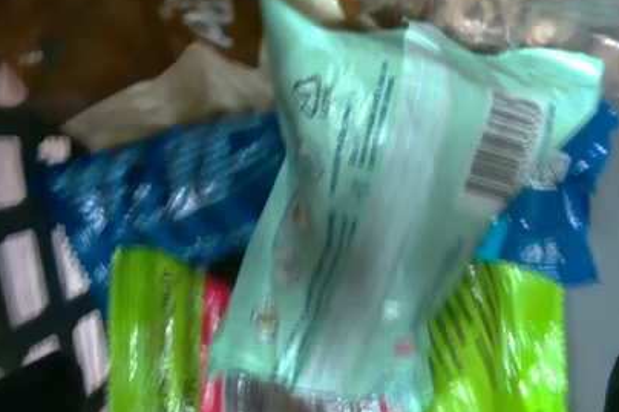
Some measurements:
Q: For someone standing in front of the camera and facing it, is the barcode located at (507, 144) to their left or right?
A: left
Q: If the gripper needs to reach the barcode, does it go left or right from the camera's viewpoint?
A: right
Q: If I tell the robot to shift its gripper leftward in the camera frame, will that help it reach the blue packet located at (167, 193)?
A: yes
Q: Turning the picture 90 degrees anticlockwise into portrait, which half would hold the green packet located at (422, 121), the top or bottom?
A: top
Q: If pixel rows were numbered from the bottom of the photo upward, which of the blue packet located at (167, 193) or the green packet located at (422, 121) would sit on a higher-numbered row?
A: the green packet
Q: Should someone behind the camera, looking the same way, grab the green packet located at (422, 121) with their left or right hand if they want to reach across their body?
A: left
